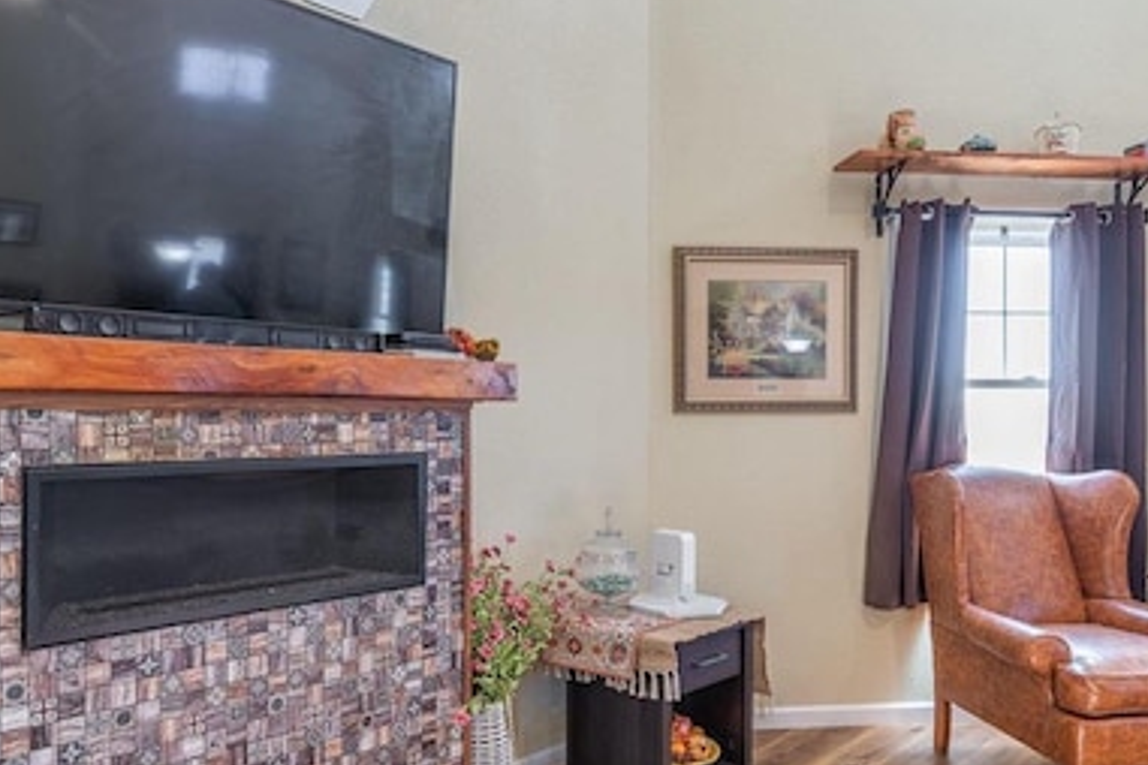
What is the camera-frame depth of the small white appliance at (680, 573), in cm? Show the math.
Edges: (630, 603), (728, 603)
True span across the view ≈ 32.1 cm
Apparent span = 728 − 630 = 98 px
Focal length ≈ 910 px
Distance from the camera = focal length × true span ÷ apparent span = 910 × 32.1 ÷ 98 = 298.1 cm
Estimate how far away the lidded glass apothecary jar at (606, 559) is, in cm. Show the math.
Edges: (607, 507), (606, 599)
True span across the view ≈ 30.1 cm
Apparent span = √((607 − 606)² + (599 − 507)²) = 92 px
Distance from the camera = focal length × true span ÷ apparent span = 910 × 30.1 ÷ 92 = 297.7 cm
